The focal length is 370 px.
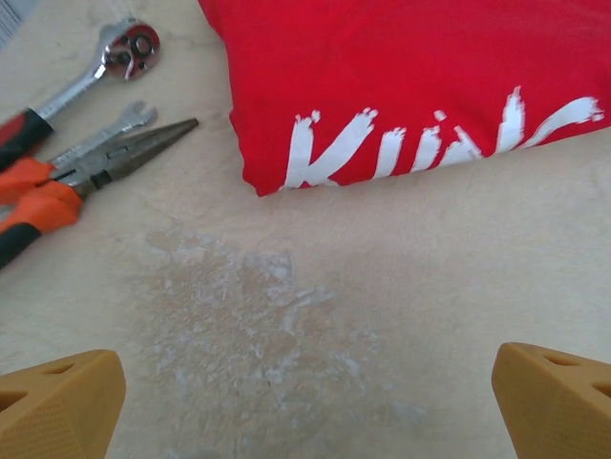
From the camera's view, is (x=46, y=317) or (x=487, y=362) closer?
(x=487, y=362)

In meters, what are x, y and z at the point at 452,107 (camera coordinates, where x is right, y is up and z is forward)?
(0.067, 0.053, 0.163)

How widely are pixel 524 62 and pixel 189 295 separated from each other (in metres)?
0.18

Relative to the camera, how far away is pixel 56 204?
17.3cm

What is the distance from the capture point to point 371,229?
172 millimetres

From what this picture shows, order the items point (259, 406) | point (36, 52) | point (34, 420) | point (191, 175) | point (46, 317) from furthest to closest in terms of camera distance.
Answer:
point (36, 52) → point (191, 175) → point (46, 317) → point (259, 406) → point (34, 420)

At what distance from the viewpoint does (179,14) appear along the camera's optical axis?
0.27 meters

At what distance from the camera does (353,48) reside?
173mm

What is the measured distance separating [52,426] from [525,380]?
0.321ft

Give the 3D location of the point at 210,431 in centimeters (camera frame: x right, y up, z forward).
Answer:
(-3.4, -7.6, 13.7)

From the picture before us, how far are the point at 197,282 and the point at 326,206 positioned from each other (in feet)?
0.23

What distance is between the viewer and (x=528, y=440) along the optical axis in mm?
81

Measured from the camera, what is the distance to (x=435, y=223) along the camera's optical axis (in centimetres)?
17.1

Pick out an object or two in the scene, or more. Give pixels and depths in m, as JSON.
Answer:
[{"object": "slim open-ended spanner", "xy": [110, 134], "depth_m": 0.207}]

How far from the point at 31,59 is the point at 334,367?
0.28 m

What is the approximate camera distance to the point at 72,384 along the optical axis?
0.248 ft

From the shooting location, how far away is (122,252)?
0.18 m

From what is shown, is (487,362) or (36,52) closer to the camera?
(487,362)
